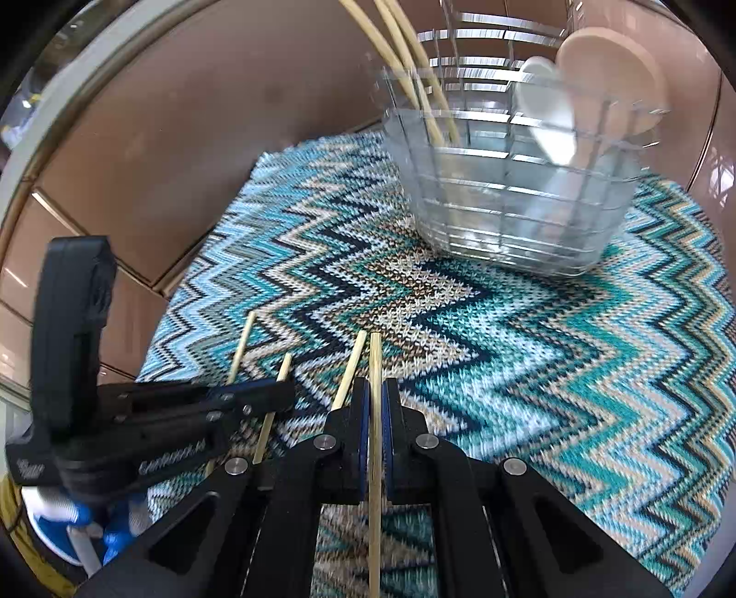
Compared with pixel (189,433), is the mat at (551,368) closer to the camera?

no

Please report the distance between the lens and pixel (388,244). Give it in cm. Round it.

It's roughly 21 centimetres from the lens.

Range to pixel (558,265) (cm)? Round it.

About 15 centimetres.

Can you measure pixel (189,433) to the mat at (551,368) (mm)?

Around 186 millimetres.

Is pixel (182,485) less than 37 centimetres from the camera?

yes

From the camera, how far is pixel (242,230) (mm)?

285 millimetres.

